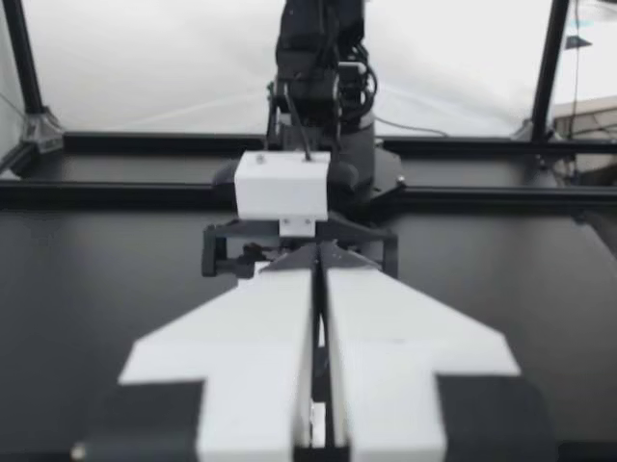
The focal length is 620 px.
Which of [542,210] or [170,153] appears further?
[170,153]

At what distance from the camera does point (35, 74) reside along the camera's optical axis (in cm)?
90.6

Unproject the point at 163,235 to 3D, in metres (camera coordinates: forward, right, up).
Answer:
(0.694, -0.185, -0.009)

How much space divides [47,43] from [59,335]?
21.64 inches

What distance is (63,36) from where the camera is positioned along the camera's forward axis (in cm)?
91.3

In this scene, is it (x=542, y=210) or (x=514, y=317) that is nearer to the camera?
(x=514, y=317)

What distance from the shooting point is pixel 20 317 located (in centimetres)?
56.9

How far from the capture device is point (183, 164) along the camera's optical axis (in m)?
0.855

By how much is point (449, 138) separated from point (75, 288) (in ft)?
1.797

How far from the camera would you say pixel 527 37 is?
91.6cm

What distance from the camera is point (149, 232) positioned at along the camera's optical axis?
0.698 metres

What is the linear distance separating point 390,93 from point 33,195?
59.0cm

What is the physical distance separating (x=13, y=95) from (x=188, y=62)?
0.859 feet

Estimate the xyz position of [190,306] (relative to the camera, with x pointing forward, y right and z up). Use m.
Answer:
(0.585, -0.131, -0.075)

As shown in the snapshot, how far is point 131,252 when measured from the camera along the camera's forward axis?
2.176ft

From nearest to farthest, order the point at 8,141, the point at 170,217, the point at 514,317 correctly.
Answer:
the point at 514,317 → the point at 170,217 → the point at 8,141

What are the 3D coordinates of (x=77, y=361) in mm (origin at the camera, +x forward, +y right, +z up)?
(520, -212, -114)

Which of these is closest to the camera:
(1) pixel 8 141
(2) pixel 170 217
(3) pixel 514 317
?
(3) pixel 514 317

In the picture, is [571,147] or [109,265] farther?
[571,147]

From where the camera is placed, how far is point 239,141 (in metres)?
0.896

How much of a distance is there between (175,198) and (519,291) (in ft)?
1.374

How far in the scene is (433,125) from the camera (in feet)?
3.241

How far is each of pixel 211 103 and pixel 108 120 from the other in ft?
0.548
